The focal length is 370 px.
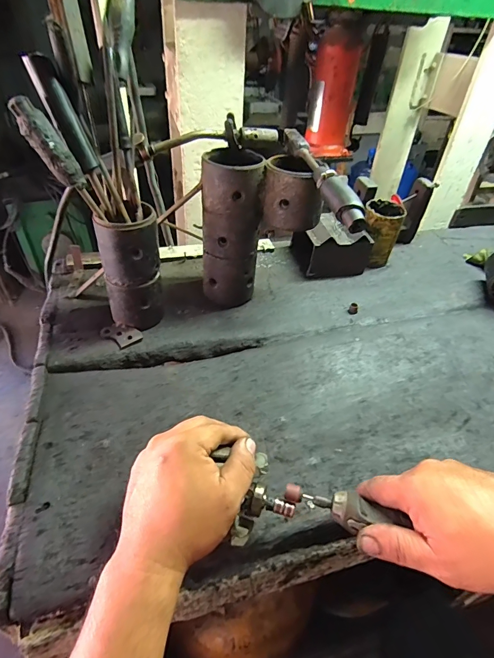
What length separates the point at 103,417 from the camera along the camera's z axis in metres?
0.46

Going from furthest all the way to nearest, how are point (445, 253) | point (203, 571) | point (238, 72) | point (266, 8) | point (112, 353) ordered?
point (445, 253) > point (238, 72) > point (266, 8) > point (112, 353) > point (203, 571)

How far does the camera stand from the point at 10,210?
1.69 meters

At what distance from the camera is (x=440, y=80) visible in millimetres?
1049

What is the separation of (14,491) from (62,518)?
2.44 inches

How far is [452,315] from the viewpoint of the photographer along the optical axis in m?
0.66

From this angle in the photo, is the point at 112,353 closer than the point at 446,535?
No

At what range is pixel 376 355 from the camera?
567 mm

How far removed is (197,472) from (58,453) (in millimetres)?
220

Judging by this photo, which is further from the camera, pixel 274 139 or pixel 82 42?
pixel 274 139

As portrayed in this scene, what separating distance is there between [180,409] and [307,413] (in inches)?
6.69

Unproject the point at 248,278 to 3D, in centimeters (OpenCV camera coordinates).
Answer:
(0.3, -8.4, 61.2)

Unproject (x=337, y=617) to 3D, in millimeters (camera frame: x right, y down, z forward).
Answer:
(227, 725, 920)

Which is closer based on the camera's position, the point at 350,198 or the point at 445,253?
the point at 350,198

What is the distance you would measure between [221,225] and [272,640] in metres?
0.65

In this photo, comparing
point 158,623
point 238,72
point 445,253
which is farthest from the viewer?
point 445,253

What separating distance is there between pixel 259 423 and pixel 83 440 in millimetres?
215

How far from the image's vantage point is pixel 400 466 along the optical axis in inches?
17.13

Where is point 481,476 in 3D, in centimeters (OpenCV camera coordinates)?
(18.6, 11.7, 29.2)

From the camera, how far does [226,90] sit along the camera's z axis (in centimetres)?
70.2

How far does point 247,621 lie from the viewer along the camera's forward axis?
22.69 inches

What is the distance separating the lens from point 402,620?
0.68 metres

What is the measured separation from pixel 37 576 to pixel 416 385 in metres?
0.50
